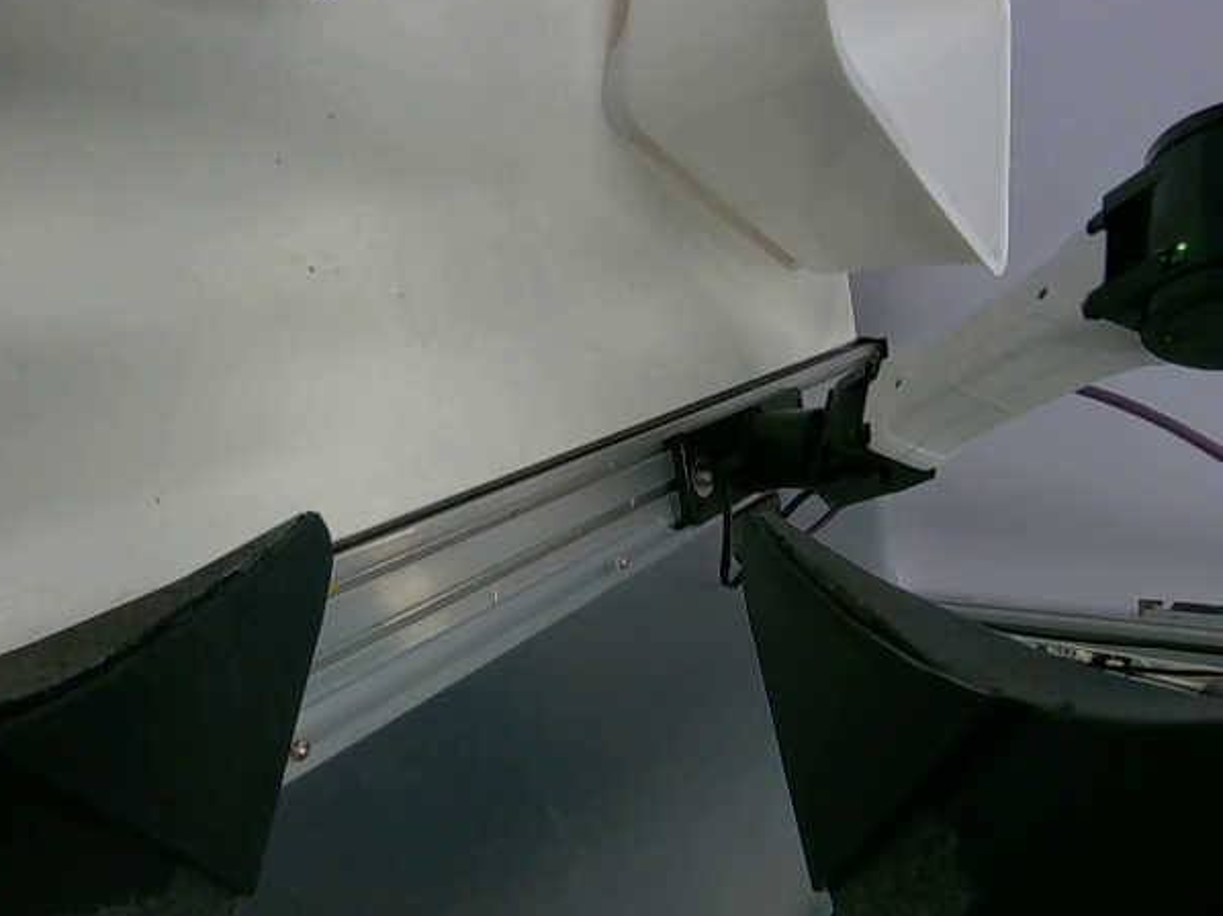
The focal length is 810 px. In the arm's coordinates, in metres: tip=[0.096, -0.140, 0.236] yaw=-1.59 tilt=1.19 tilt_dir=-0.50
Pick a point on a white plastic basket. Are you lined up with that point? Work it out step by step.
White plastic basket: pixel (821, 76)
Spot straight below the gripper: (100, 512)
Error right in the picture ≈ 0.283 m
Error up in the picture ≈ 0.230 m
Picture right, in the arm's axes = (cos(yaw), sin(yaw)) = (cos(-1.59), sin(-1.59)) = (-0.019, -1.000)
Picture up, in the arm's axes = (-sin(yaw), cos(yaw)) = (1.000, -0.019)
Move = error right × picture right + error up × picture up = 0.283 × (-0.019, -1.000) + 0.230 × (1.000, -0.019) = (0.225, -0.287) m
New position = tip + move = (0.096, -0.140) + (0.225, -0.287) = (0.321, -0.427) m
Distance to move = √(0.225² + (-0.287)²) = 0.365 m
Lined up (within 0.02 m)? 0.365 ≥ 0.02, so no
